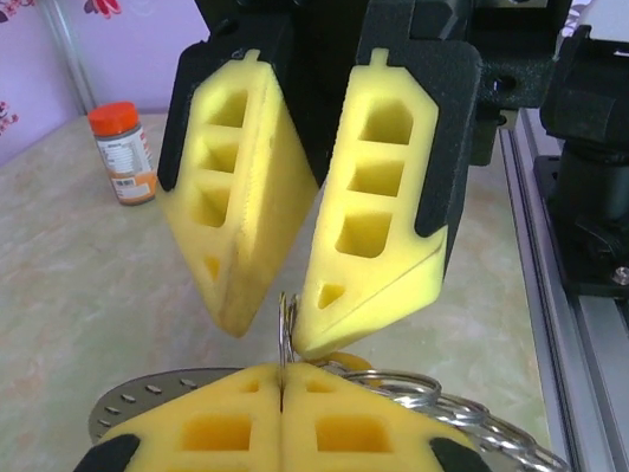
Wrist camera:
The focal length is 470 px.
narrower than 3.4 cm, the orange-capped bottle? Answer yes or no. No
How far away does the orange-capped bottle sit from the point where this was shot? Roughly is fine. Reply in plain English. The orange-capped bottle has a depth from the camera of 49 cm.
What does the orange-capped bottle measure lengthwise? Roughly is fine. Reply in plain English. Measured end to end, the orange-capped bottle is approximately 12 cm.
